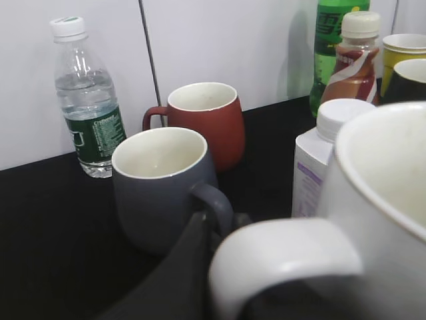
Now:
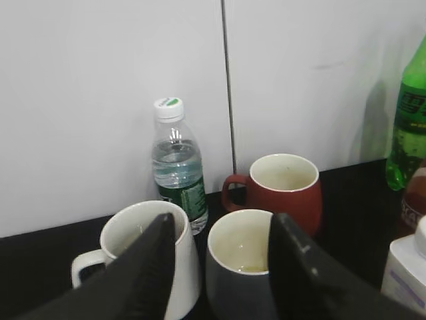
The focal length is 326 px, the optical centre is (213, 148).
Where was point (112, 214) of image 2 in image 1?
[25, 164]
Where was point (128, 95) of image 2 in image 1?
[24, 20]
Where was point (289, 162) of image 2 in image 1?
[211, 90]
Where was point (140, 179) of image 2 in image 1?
[53, 122]
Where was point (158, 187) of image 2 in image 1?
[68, 122]
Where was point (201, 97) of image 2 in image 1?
[112, 23]
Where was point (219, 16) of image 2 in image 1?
out of view
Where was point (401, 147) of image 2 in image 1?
[320, 72]
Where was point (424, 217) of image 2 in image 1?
[325, 102]
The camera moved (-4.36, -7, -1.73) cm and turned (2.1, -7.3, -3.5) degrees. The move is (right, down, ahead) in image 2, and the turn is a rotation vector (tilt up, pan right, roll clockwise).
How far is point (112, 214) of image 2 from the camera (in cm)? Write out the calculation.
In image 1: (25, 164)
Lens distortion: small
Without the rotation = (25, 164) rotated by (-2.1, 7.3, 3.5) degrees = (76, 165)
Disparity in y = 165 - 214 = -49 px
Pixels from centre = 165 - 148 = 17 px
Depth = (focal length * move down - pixels from centre * move ahead) / disparity = (326 * (-7) - 17 * (-1.73)) / (-49) = (-2282 - (-29.41)) / (-49) = -2252.59 / (-49) = 46.0 cm
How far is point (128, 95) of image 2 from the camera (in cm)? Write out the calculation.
In image 1: (24, 20)
Lens distortion: small
Without the rotation = (24, 20) rotated by (-2.1, 7.3, 3.5) degrees = (85, 32)
Disparity in y = 32 - 95 = -63 px
Pixels from centre = 32 - 148 = -116 px
Depth = (focal length * move down - pixels from centre * move ahead) / disparity = (326 * (-7) - (-116) * (-1.73)) / (-63) = (-2282 - 200.68) / (-63) = -2482.68 / (-63) = 39.4 cm
